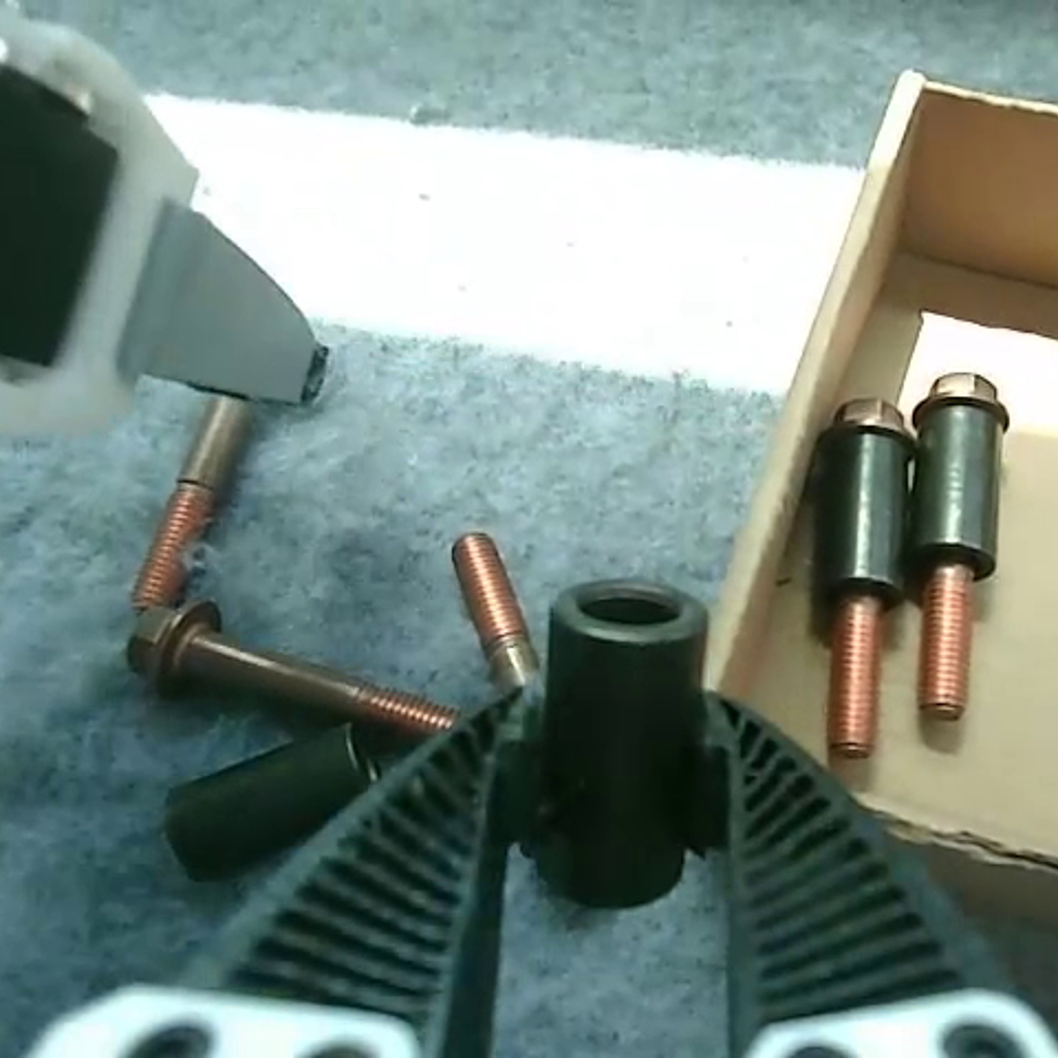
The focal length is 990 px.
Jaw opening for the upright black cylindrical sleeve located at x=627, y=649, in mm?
19 millimeters
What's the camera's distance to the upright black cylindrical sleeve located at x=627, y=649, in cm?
10.7 centimeters
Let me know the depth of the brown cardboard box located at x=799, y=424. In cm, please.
17.0 centimeters
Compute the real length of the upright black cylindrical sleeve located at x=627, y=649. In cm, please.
3.8 centimeters
